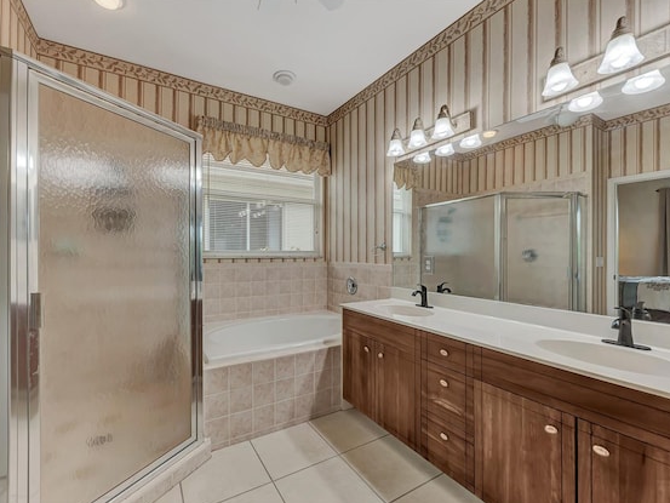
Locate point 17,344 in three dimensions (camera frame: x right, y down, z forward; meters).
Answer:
(-1.11, 0.33, 1.03)

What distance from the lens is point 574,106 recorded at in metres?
1.45

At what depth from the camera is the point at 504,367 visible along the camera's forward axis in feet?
4.00

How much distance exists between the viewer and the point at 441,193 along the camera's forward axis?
7.12ft

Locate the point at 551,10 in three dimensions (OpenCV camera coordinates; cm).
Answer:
(108, -121, 154)

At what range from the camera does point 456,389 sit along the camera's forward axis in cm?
141

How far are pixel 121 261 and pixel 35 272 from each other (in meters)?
0.33

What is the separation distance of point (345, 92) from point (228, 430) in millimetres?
2840

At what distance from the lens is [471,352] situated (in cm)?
134

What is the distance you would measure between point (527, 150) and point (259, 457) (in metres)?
2.29

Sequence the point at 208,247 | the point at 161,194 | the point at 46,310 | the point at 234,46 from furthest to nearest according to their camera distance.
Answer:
the point at 208,247, the point at 234,46, the point at 161,194, the point at 46,310

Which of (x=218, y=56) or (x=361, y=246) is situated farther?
(x=361, y=246)

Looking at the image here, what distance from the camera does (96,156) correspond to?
1301 millimetres

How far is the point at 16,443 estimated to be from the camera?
3.40 feet

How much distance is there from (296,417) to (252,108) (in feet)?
8.81

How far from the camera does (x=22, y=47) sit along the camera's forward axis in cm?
180

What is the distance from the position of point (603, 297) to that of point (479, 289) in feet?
2.01

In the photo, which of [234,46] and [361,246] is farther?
[361,246]

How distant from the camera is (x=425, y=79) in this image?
2208 millimetres

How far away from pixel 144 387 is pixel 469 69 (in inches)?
103

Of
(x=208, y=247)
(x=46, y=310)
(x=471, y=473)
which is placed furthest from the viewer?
(x=208, y=247)

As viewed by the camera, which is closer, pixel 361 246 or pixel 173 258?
pixel 173 258

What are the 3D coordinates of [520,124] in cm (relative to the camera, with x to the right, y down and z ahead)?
(100, -69, 166)
